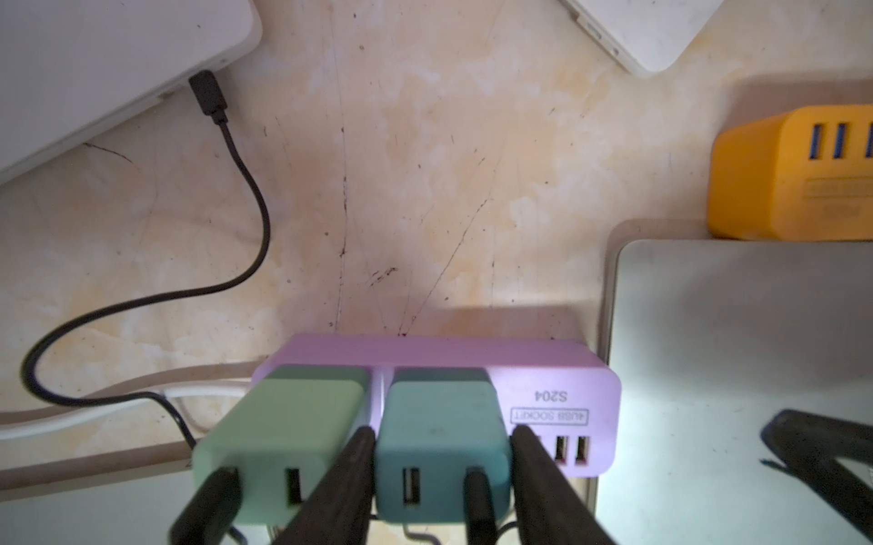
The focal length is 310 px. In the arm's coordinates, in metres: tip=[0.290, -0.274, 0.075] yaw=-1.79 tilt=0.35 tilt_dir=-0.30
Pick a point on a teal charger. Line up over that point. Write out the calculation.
Teal charger: pixel (439, 434)
Where the gripper would land: (439, 442)
Error right in the image ≈ -0.001 m
Error up in the image ≈ 0.007 m
Image right, in the arm's axes = (cos(yaw), sin(yaw)) = (cos(-1.79), sin(-1.79)) = (-0.217, -0.976)
Image up, in the arm's axes = (-sin(yaw), cos(yaw)) = (0.976, -0.217)
Move = error right * image right + error up * image up = -0.001 * (-0.217, -0.976) + 0.007 * (0.976, -0.217) = (0.007, -0.001) m
New position = tip + move = (0.290, -0.274) + (0.007, -0.001) = (0.297, -0.275) m
Distance to move = sqrt(0.007^2 + (-0.001)^2) = 0.007 m
Lined up already (within 0.02 m)? 0.007 < 0.02, so yes
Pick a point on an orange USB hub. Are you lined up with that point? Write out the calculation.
Orange USB hub: pixel (794, 175)
Where the gripper would land: (439, 442)
Error right in the image ≈ 0.140 m
Error up in the image ≈ 0.080 m
Image right, in the arm's axes = (cos(yaw), sin(yaw)) = (cos(-1.79), sin(-1.79)) = (-0.217, -0.976)
Image up, in the arm's axes = (-sin(yaw), cos(yaw)) = (0.976, -0.217)
Move = error right * image right + error up * image up = 0.140 * (-0.217, -0.976) + 0.080 * (0.976, -0.217) = (0.048, -0.154) m
New position = tip + move = (0.290, -0.274) + (0.048, -0.154) = (0.338, -0.428) m
Distance to move = sqrt(0.048^2 + (-0.154)^2) = 0.161 m
Lined up (within 0.02 m)? 0.161 >= 0.02, so no
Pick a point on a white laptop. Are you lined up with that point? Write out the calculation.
White laptop: pixel (94, 71)
Where the gripper would land: (439, 442)
Error right in the image ≈ -0.142 m
Error up in the image ≈ 0.124 m
Image right, in the arm's axes = (cos(yaw), sin(yaw)) = (cos(-1.79), sin(-1.79)) = (-0.217, -0.976)
Image up, in the arm's axes = (-sin(yaw), cos(yaw)) = (0.976, -0.217)
Move = error right * image right + error up * image up = -0.142 * (-0.217, -0.976) + 0.124 * (0.976, -0.217) = (0.152, 0.112) m
New position = tip + move = (0.290, -0.274) + (0.152, 0.112) = (0.442, -0.162) m
Distance to move = sqrt(0.152^2 + 0.112^2) = 0.189 m
Lined up (within 0.02 m)? 0.189 >= 0.02, so no
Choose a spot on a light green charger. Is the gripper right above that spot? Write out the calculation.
Light green charger: pixel (283, 425)
Where the gripper would land: (439, 442)
Error right in the image ≈ -0.047 m
Error up in the image ≈ 0.008 m
Image right, in the arm's axes = (cos(yaw), sin(yaw)) = (cos(-1.79), sin(-1.79)) = (-0.217, -0.976)
Image up, in the arm's axes = (-sin(yaw), cos(yaw)) = (0.976, -0.217)
Move = error right * image right + error up * image up = -0.047 * (-0.217, -0.976) + 0.008 * (0.976, -0.217) = (0.018, 0.044) m
New position = tip + move = (0.290, -0.274) + (0.018, 0.044) = (0.308, -0.230) m
Distance to move = sqrt(0.018^2 + 0.044^2) = 0.048 m
Lined up (within 0.02 m)? 0.048 >= 0.02, so no
